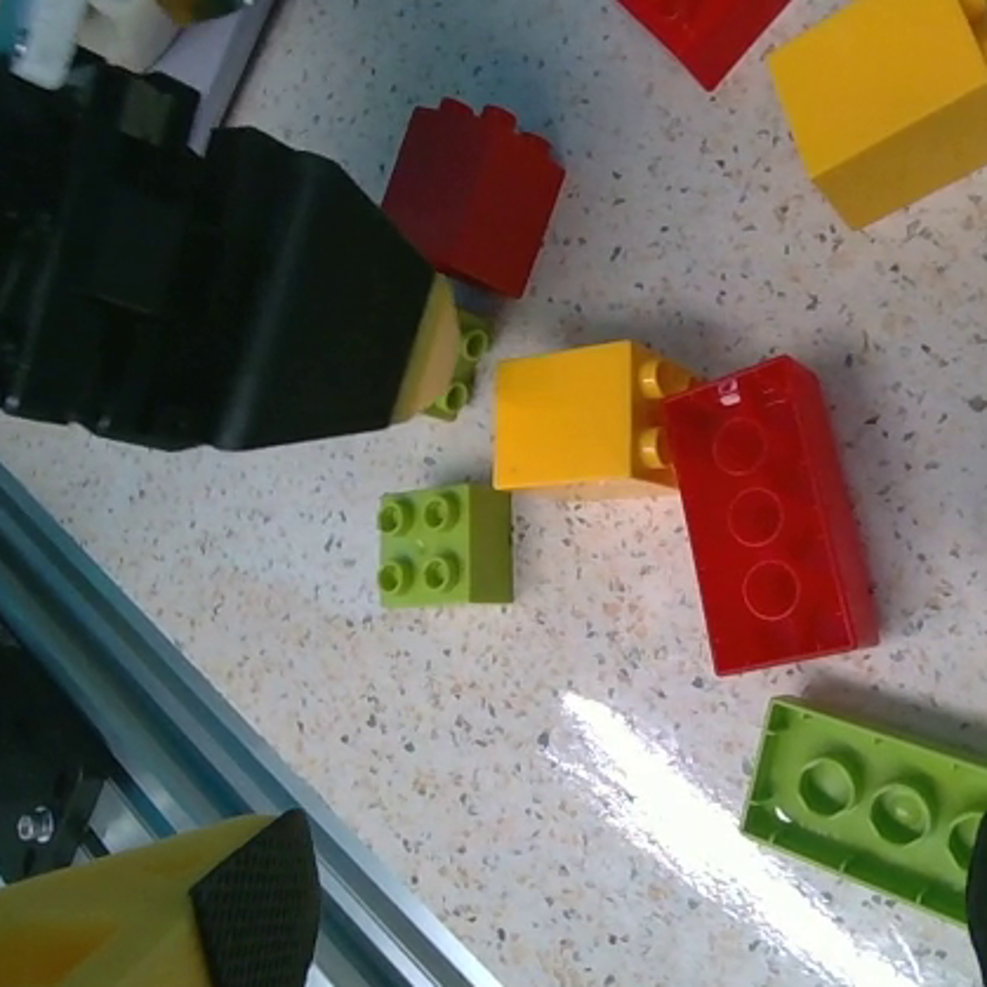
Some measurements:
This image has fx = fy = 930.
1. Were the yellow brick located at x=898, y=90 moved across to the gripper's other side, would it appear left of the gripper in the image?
yes
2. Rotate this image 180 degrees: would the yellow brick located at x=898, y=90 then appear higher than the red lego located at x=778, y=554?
no
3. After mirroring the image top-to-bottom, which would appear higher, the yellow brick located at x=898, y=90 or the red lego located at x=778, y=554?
the red lego
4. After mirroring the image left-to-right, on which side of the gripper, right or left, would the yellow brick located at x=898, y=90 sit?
left
